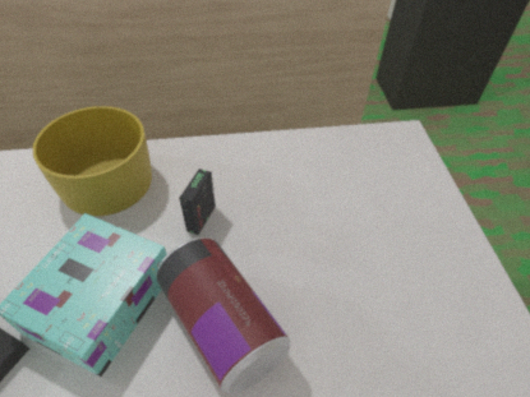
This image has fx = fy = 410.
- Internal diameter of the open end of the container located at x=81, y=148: 11 centimetres
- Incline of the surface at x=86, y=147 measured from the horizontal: 83°
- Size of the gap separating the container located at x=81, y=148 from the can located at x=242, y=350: 12 centimetres
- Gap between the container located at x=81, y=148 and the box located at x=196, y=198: 7 centimetres
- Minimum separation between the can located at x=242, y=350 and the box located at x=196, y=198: 4 centimetres
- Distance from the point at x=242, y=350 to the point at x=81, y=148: 34 centimetres
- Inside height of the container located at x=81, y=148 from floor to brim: 6 centimetres
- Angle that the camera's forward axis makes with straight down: 41°
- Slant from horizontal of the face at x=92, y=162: 1°
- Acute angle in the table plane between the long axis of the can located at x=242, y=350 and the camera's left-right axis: 55°
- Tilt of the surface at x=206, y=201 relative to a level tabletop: 90°
